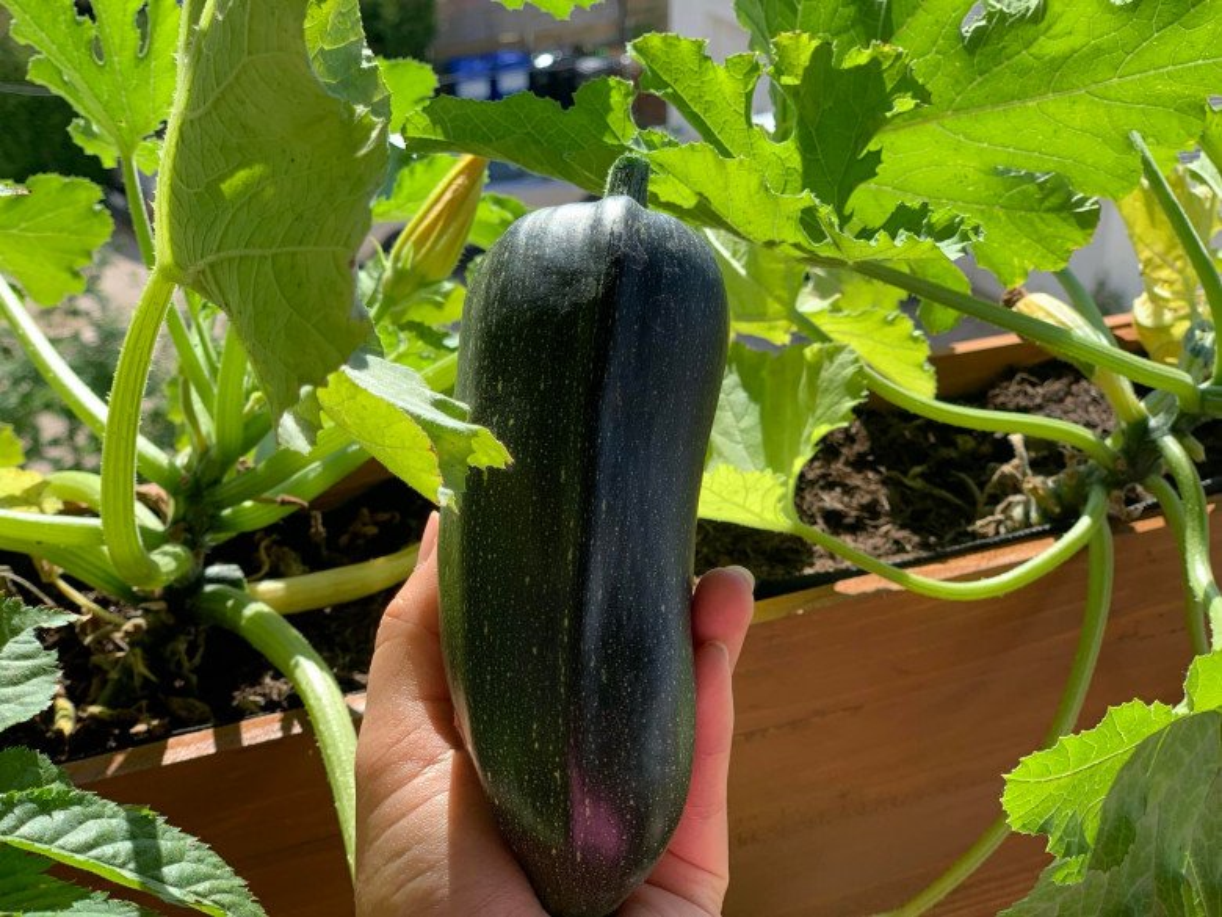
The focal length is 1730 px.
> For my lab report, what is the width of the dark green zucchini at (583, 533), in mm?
around 67mm
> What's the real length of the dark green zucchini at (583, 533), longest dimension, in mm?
around 205mm
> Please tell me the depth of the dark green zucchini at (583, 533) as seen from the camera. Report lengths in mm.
around 463mm
